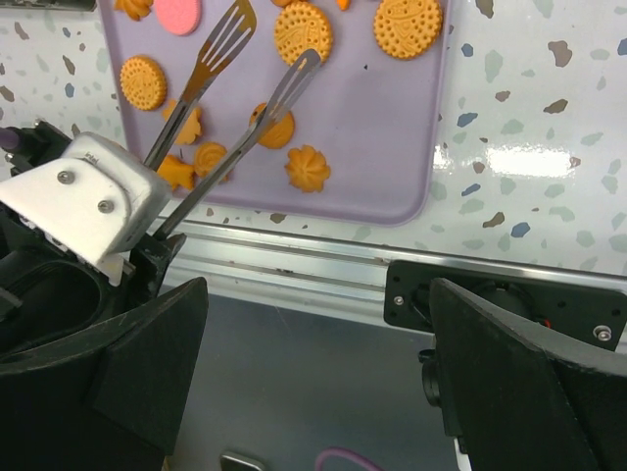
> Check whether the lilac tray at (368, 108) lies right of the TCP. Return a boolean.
True
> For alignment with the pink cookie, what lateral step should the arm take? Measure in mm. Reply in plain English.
It's 122 mm to the left.
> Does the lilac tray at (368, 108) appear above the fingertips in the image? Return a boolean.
True.
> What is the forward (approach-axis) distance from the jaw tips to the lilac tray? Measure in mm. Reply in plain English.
Around 206 mm forward.
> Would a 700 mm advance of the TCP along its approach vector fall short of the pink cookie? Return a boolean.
False
